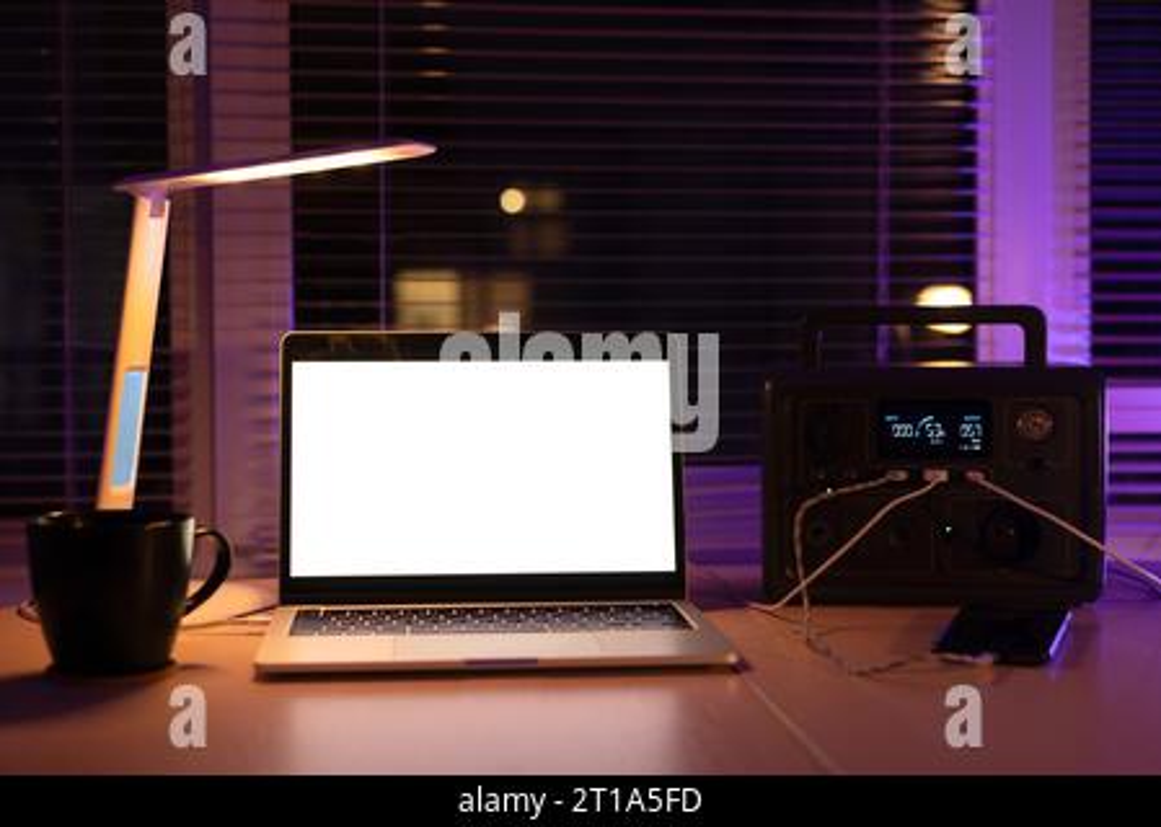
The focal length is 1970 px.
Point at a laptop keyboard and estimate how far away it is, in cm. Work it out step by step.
Position in the image: (487, 618)
Opposite edges: (290, 629), (683, 618)
Size in the image = √((683 − 290)² + (629 − 618)²) = 393 px
Real size ≈ 28.2 cm
Distance from the camera = focal length × real size ÷ size in the image = 1970 × 28.2 ÷ 393 = 141.4 cm
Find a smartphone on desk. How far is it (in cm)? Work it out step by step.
Position in the image: (1007, 634)
Opposite edges: (939, 637), (1066, 631)
Size in the image = √((1066 − 939)² + (637 − 631)²) = 127 px
Real size ≈ 8.8 cm
Distance from the camera = focal length × real size ÷ size in the image = 1970 × 8.8 ÷ 127 = 136.5 cm
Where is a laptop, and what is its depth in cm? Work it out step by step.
Position in the image: (479, 510)
Opposite edges: (283, 479), (681, 546)
Size in the image = √((681 − 283)² + (546 − 479)²) = 404 px
Real size ≈ 30.5 cm
Distance from the camera = focal length × real size ÷ size in the image = 1970 × 30.5 ÷ 404 = 148.7 cm
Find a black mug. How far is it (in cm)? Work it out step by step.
Position in the image: (117, 585)
Opposite edges: (37, 611), (231, 549)
Size in the image = √((231 − 37)² + (611 − 549)²) = 204 px
Real size ≈ 13.5 cm
Distance from the camera = focal length × real size ÷ size in the image = 1970 × 13.5 ÷ 204 = 130.4 cm
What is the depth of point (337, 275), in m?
1.877
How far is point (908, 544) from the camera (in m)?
1.516
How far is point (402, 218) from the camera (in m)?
1.891
